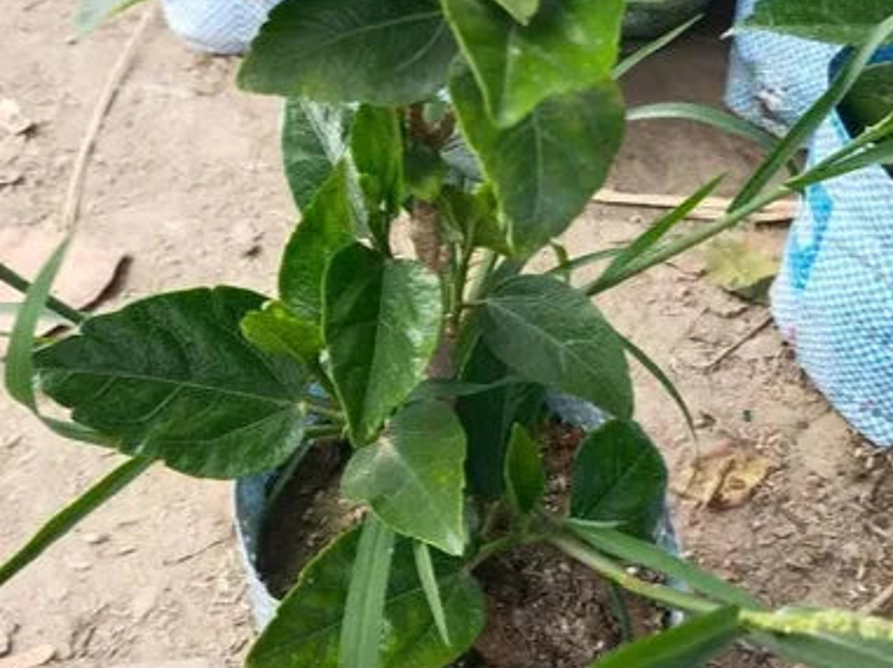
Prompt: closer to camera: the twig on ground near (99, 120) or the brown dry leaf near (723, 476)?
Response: brown dry leaf

